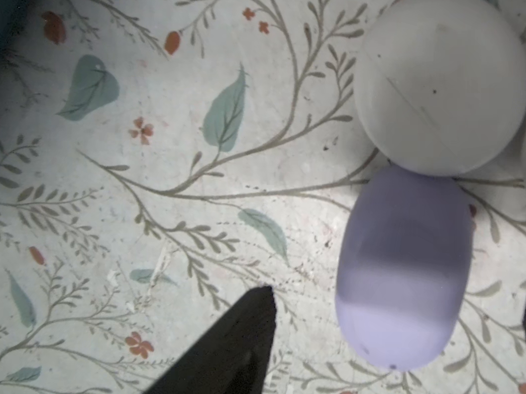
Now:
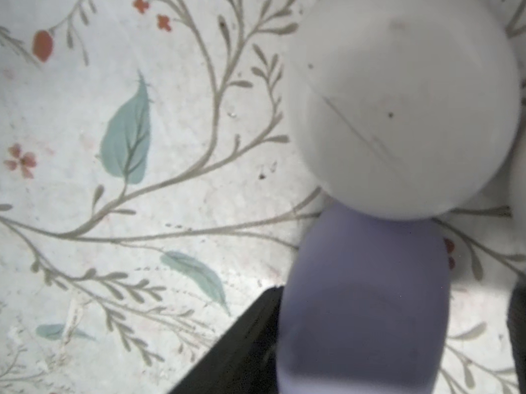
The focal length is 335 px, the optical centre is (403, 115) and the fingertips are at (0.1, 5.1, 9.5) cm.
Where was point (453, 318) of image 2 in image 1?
[473, 275]
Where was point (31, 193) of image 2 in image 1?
[145, 156]
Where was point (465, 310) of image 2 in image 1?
[483, 269]
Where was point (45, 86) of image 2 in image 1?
[169, 73]
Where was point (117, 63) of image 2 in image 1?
[225, 56]
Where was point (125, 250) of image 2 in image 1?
[211, 206]
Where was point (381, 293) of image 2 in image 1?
[422, 225]
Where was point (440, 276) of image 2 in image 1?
[466, 224]
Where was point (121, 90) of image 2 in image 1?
[225, 77]
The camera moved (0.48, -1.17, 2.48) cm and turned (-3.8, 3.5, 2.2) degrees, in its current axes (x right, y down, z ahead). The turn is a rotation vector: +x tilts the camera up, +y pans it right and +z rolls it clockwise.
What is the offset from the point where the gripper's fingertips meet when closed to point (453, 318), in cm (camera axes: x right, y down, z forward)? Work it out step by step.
Same point in image 1: (473, 275)
Lens distortion: small
Corrected for the turn = (473, 275) rotated by (3.8, -3.5, -2.2) degrees = (456, 245)
Parallax in y = 245 - 318 = -73 px
Pixels from centre = 245 - 115 = 130 px
Depth = (focal length * move down - pixels from centre * move ahead) / parallax = (335 * (-1.17) - 130 * 2.48) / (-73) = (-391.95 - 322.4) / (-73) = -714.35 / (-73) = 9.8 cm
Right of the camera ~ 1.5 cm
Down from the camera ~ 5.6 cm
From the fingertips = (right, down, depth) - fingertips = (1.5, 5.6, 9.8) - (0.1, 5.1, 9.5) = (1.4, 0.5, 0.3) cm
Would closing now pinch that exact spot? yes
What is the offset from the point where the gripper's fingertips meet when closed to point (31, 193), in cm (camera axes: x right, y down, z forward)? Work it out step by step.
Same point in image 1: (145, 156)
Lens distortion: small
Corrected for the turn = (145, 156) rotated by (3.8, -3.5, -2.2) degrees = (114, 146)
Parallax in x = 114 - 31 = 83 px
Pixels from centre = 114 - 403 = -289 px
Depth = (focal length * move right - pixels from centre * move ahead) / parallax = (335 * 0.48 - (-289) * 2.48) / 83 = (160.8 - (-716.72)) / 83 = 877.52 / 83 = 10.6 cm
Right of the camera ~ -11.8 cm
Down from the camera ~ 2.3 cm
From the fingertips = (right, down, depth) - fingertips = (-11.8, 2.3, 10.6) - (0.1, 5.1, 9.5) = (-11.9, -2.8, 1.1) cm
Would closing now pinch that exact spot? no
